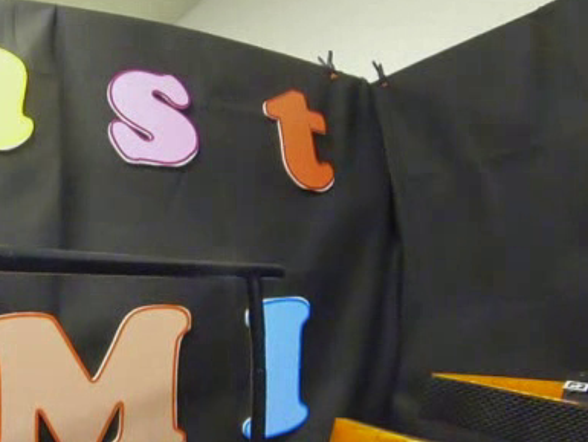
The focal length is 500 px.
Checking: how far is the point at column 443, row 195 from my camera right now? Answer: Approximately 136.0 cm
What's the camera depth reading for the point at column 46, row 364? Answer: Approximately 59.7 cm
What's farther from the viewpoint: the point at column 376, row 188 or the point at column 34, row 77? Answer: The point at column 376, row 188
Do you think the point at column 77, row 132 or the point at column 425, row 158 is closer to the camera? Answer: The point at column 77, row 132
